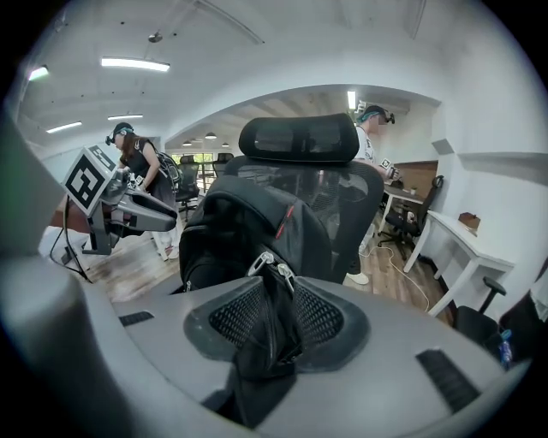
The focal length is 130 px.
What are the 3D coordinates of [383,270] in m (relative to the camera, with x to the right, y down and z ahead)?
(1.266, 0.669, 1.230)

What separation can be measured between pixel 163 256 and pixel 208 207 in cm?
157.5

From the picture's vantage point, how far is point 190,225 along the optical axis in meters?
0.22

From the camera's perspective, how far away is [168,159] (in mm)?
1002

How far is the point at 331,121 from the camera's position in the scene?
302mm

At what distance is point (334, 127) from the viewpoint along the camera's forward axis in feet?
0.98

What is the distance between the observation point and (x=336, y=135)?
29.8 centimetres

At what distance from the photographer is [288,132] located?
363 mm

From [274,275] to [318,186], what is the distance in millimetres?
288

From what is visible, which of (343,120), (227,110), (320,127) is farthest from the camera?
(227,110)

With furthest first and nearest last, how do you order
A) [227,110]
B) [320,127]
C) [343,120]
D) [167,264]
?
[227,110]
[167,264]
[320,127]
[343,120]

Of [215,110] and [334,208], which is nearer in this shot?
[334,208]

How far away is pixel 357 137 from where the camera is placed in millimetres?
264

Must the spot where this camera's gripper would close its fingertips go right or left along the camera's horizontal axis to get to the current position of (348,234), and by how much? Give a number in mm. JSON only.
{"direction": "right", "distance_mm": 200}

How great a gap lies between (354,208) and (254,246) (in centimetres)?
29.1

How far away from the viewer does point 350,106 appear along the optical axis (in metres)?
2.65

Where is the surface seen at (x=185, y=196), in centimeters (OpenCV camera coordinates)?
(-167.6, -34.4, 204.0)

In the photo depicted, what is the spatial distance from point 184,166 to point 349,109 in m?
4.49

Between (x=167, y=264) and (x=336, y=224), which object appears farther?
(x=167, y=264)

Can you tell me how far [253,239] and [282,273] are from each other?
2.30 inches

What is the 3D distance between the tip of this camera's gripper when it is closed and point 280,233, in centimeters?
6.0

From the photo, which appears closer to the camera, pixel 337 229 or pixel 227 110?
pixel 337 229

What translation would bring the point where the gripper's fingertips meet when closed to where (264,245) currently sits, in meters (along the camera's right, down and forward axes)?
(-0.010, -0.015, 0.050)

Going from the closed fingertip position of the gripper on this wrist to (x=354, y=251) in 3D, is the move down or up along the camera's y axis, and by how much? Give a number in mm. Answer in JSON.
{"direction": "down", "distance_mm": 50}

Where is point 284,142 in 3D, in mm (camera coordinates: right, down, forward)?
(21, -228, 372)

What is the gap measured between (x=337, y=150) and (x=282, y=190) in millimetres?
194

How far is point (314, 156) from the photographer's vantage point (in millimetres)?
347
